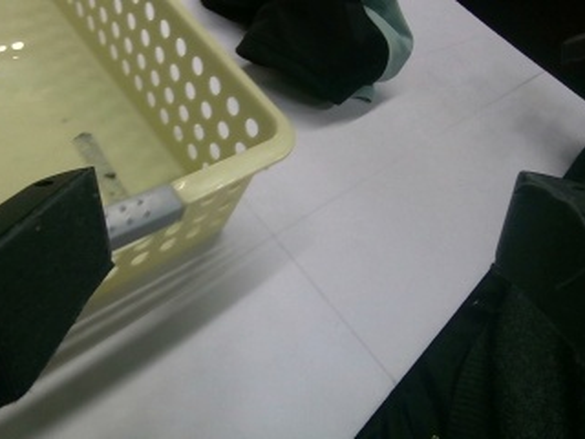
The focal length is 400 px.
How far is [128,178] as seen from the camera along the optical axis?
22.5 centimetres

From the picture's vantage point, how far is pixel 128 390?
16.5 cm

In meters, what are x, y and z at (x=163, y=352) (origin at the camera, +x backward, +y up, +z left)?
(-0.179, -0.061, 0.059)

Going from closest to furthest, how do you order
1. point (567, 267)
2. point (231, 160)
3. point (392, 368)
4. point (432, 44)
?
point (567, 267) < point (231, 160) < point (392, 368) < point (432, 44)

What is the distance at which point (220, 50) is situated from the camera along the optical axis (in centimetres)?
18.9

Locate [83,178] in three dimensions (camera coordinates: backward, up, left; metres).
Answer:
(-0.077, 0.008, 0.042)

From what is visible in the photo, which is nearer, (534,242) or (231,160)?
(534,242)

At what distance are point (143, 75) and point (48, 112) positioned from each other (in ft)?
0.197

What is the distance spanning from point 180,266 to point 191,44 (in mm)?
113

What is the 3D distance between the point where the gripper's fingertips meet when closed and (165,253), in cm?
11.1

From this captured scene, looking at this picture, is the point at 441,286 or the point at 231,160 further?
the point at 441,286

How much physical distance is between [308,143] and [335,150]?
0.076 feet

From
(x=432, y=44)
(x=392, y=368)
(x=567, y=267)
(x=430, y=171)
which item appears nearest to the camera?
(x=567, y=267)

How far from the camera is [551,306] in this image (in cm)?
7.7

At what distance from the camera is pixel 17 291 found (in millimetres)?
60

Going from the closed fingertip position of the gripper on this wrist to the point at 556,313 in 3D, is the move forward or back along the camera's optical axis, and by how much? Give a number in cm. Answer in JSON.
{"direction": "back", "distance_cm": 3.2}

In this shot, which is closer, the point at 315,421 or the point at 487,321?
the point at 315,421

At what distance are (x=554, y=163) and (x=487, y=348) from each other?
0.841 feet

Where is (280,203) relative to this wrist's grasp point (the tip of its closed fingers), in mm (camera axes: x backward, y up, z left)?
(-149, 5, 8)

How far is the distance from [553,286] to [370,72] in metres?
0.272

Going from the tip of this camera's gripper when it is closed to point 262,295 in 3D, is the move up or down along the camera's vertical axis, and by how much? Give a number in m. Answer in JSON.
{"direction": "down", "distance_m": 0.046}

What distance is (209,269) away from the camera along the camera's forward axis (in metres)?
0.211

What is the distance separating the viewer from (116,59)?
25.1 centimetres

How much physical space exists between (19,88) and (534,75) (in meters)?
0.608

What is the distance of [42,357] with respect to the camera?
0.065m

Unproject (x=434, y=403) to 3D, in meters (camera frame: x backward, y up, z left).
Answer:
(-0.291, -0.134, -0.103)

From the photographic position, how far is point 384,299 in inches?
9.70
